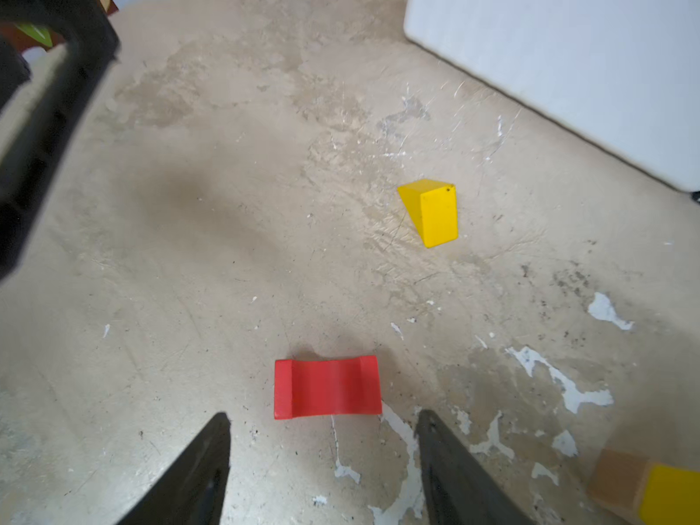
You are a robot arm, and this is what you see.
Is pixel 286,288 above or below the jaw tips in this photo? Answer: Pixel 286,288 appears above the jaw tips in the photo.
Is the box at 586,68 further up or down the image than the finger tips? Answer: The box at 586,68 is further up in the image.
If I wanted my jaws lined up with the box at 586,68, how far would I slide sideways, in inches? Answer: It's 8.5 inches to the right.
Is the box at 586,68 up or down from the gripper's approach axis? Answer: The gripper should go up.
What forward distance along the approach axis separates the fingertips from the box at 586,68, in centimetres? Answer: Something like 21.4 centimetres.
